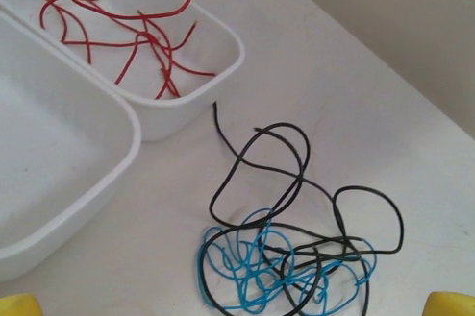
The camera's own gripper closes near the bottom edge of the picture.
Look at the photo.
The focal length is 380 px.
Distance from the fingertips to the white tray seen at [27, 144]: 277 millimeters.
